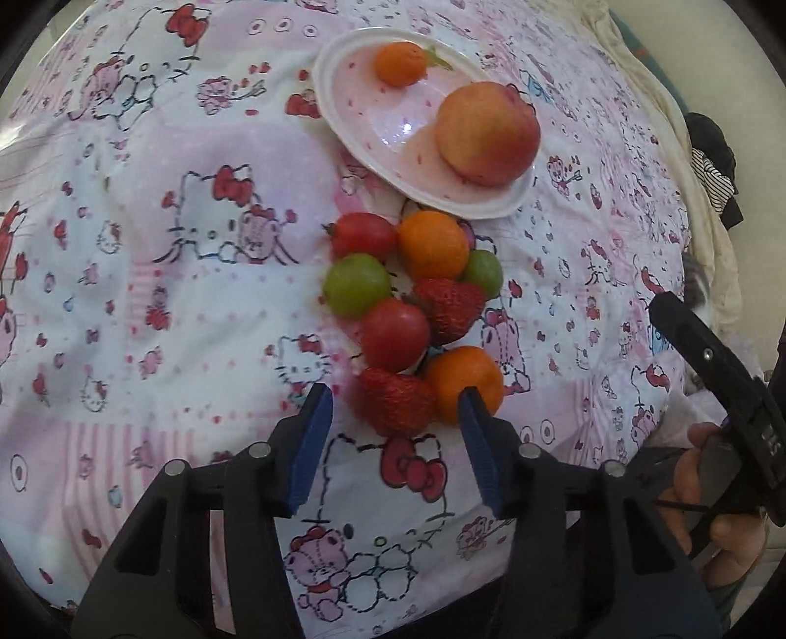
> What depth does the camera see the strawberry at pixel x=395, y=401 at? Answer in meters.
0.125 m
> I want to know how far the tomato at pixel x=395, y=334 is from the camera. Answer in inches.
5.1 in
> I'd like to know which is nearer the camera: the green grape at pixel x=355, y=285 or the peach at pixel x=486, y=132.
the green grape
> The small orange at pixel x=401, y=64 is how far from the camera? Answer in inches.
6.8 in
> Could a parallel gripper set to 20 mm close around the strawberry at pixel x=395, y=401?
no
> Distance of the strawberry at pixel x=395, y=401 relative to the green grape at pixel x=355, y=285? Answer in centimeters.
5.6 cm
